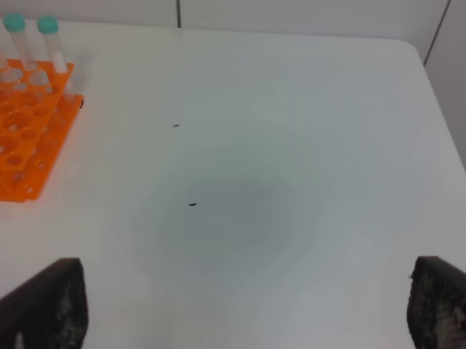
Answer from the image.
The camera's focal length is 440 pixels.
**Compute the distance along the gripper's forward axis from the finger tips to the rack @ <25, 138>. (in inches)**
roughly 13.9in

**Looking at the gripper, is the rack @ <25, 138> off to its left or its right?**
left

